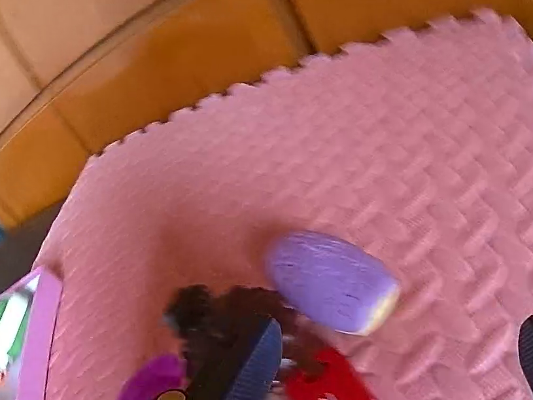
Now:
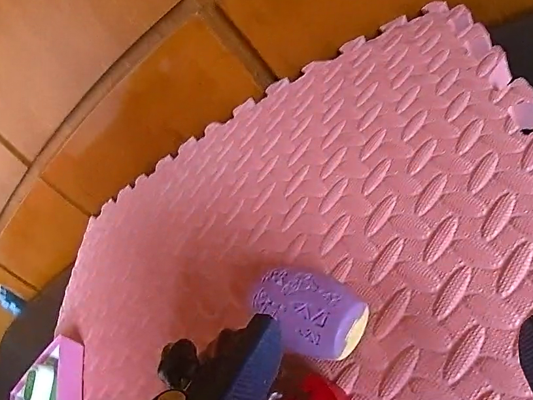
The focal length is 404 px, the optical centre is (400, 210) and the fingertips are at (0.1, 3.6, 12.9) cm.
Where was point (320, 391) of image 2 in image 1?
[334, 365]
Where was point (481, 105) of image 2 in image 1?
[528, 115]
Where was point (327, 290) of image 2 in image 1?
[358, 261]
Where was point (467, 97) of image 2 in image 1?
[515, 105]
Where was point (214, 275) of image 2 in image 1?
[224, 231]
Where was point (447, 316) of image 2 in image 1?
[477, 307]
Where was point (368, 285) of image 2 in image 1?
[398, 265]
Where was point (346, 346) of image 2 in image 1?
[371, 321]
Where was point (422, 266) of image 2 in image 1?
[456, 255]
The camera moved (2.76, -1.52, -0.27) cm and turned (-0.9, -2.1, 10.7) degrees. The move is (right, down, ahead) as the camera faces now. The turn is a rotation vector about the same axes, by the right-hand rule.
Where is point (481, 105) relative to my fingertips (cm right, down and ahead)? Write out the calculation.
Match in image 1: (528, 115)
Lens distortion: too large to triangulate
Depth by eye ≈ 25.3 cm
Right of the camera ≈ 5.3 cm
Down from the camera ≈ -6.9 cm
Offset = (right, down, depth) - fingertips = (5.3, -6.9, 25.3) - (0.1, 3.6, 12.9) = (5.2, -10.5, 12.4) cm
If I closed now, would that point be between the fingertips? no
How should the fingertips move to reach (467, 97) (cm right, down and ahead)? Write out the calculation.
Match in image 1: (515, 105)
Lens distortion: too large to triangulate
Depth by eye ≈ 26.4 cm
Right of the camera ≈ 4.6 cm
Down from the camera ≈ -7.7 cm
Offset = (right, down, depth) - fingertips = (4.6, -7.7, 26.4) - (0.1, 3.6, 12.9) = (4.5, -11.3, 13.5) cm
If I closed now, would that point be between the fingertips? no
